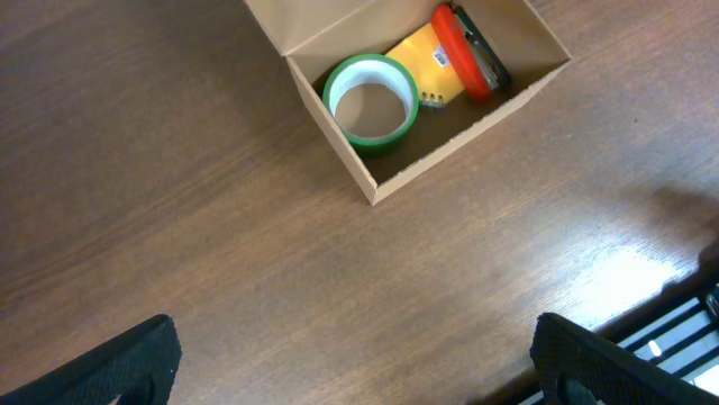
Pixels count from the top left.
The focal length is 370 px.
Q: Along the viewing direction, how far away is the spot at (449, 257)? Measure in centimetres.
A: roughly 37.2 centimetres
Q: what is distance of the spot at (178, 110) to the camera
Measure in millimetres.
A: roughly 397 millimetres
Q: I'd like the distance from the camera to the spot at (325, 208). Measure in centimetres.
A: roughly 38.0 centimetres
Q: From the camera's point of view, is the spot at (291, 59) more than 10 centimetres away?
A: yes
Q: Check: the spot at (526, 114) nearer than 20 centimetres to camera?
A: no
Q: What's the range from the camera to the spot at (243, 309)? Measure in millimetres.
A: roughly 370 millimetres
